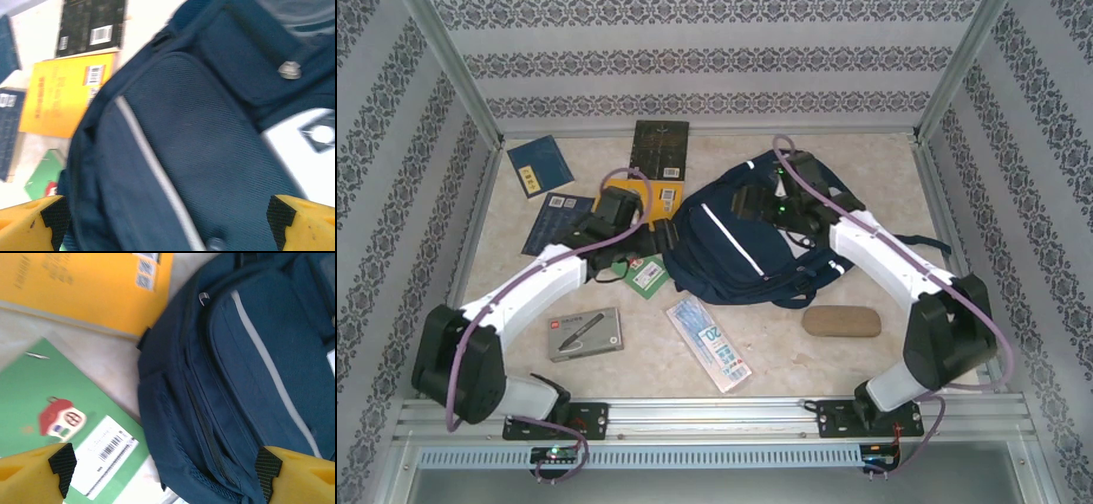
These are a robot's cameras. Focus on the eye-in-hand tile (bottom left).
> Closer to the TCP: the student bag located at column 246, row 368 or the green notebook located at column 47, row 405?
green notebook
